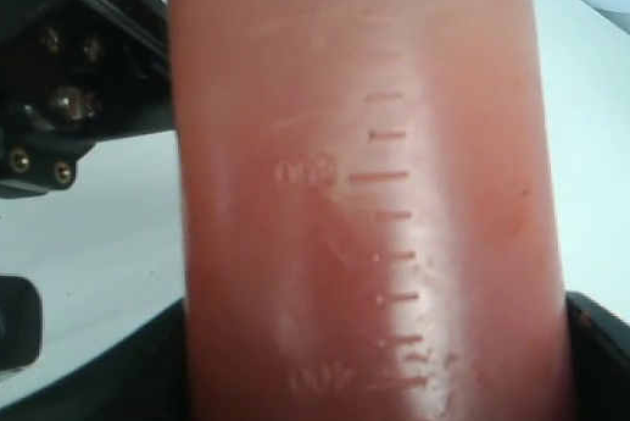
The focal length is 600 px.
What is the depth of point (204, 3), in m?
0.09
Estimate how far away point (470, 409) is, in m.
0.07
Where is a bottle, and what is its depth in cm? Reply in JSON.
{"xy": [380, 371], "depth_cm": 7.7}
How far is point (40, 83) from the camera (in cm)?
10.8
